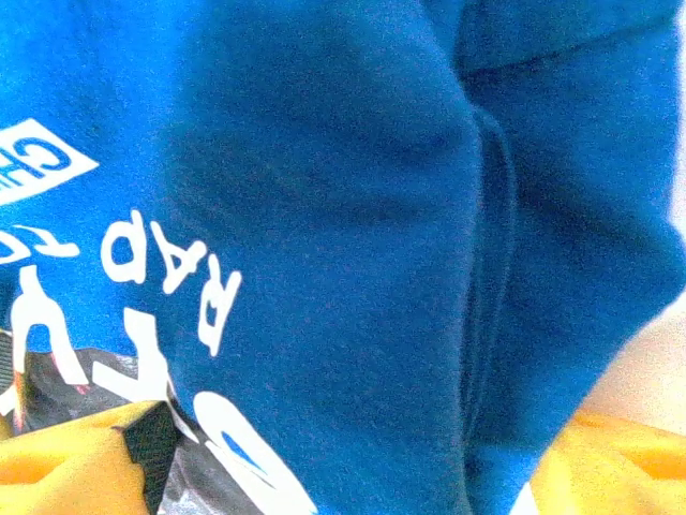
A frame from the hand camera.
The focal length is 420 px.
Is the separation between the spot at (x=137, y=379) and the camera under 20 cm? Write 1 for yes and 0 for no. 1
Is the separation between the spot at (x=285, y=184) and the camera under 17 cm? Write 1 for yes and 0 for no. 1
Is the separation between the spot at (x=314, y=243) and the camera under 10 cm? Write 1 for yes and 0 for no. 1
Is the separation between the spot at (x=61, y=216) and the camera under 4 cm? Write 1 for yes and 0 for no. 0
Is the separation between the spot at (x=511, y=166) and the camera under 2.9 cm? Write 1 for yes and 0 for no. 0
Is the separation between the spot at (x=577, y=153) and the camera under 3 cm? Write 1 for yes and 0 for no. 0
